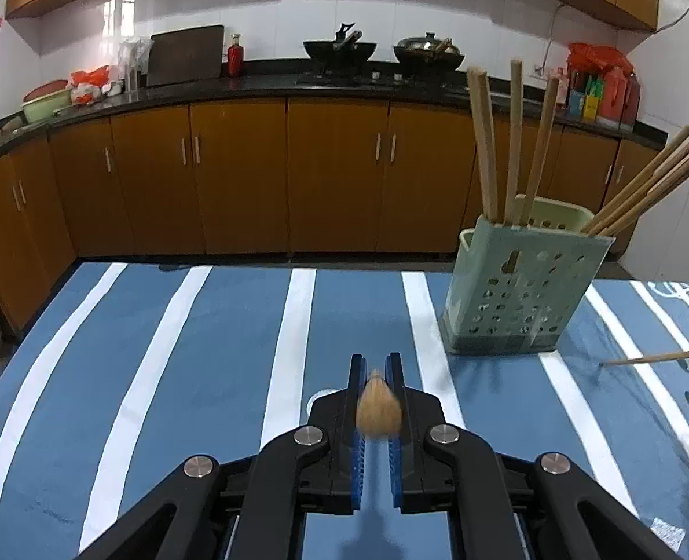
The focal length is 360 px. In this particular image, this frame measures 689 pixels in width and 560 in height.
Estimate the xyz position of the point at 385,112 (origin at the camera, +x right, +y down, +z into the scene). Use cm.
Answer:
(14.5, -62.4, 122.6)

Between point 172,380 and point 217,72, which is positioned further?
point 217,72

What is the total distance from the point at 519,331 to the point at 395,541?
22.3 centimetres

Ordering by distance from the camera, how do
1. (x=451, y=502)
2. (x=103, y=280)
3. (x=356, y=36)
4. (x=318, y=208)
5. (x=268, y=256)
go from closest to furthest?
1. (x=451, y=502)
2. (x=103, y=280)
3. (x=356, y=36)
4. (x=318, y=208)
5. (x=268, y=256)

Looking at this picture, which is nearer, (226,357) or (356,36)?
(226,357)

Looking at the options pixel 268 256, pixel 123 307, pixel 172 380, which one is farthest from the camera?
pixel 268 256

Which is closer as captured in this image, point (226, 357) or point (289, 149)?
point (226, 357)

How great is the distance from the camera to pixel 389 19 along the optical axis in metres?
1.443

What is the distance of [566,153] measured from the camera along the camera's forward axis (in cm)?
132.2

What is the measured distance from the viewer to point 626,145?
50.35 inches

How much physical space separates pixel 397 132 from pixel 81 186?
1.403m

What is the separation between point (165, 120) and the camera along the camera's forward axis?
1157 mm

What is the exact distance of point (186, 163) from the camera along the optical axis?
1269 mm

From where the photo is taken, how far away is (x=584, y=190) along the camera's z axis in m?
1.428

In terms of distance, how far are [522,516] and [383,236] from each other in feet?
4.951

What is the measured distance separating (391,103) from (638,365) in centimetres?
119.0

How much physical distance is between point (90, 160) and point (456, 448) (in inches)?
66.57

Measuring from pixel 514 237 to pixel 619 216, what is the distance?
106 millimetres

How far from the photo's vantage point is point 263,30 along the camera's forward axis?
56.77 inches

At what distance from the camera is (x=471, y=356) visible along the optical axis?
32.7 centimetres

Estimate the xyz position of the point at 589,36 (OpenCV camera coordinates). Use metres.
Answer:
(1.459, -1.507, 1.410)

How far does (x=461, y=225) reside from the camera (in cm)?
152.9

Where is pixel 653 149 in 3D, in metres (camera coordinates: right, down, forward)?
(1.642, -0.709, 1.280)
